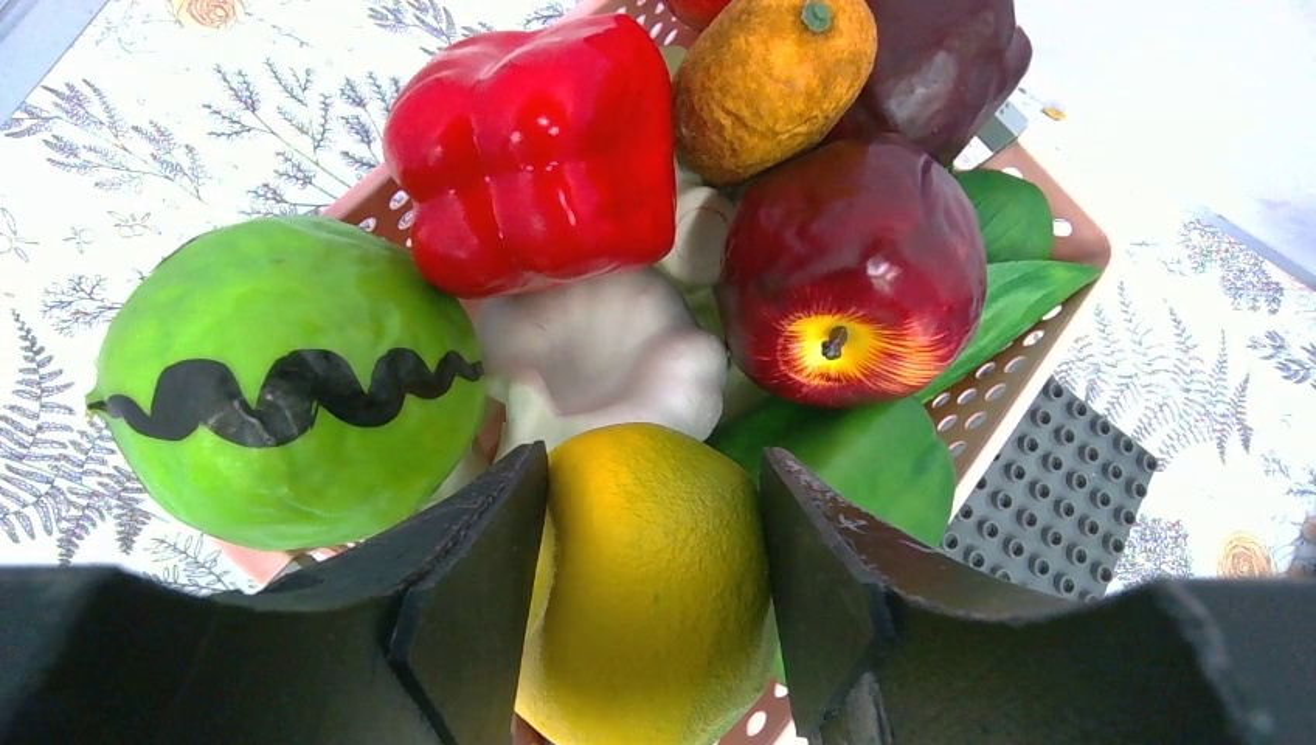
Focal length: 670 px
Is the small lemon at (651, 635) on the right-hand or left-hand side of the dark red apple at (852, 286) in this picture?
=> Left.
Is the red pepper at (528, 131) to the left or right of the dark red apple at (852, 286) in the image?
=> Left.
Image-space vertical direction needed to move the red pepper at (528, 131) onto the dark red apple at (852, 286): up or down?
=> Down.
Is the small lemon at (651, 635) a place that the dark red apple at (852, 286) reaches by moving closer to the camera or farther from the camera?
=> Closer.
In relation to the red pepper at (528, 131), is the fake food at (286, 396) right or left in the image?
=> Left.
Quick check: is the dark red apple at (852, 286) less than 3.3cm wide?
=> No.
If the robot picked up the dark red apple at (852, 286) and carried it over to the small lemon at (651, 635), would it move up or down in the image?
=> Down.
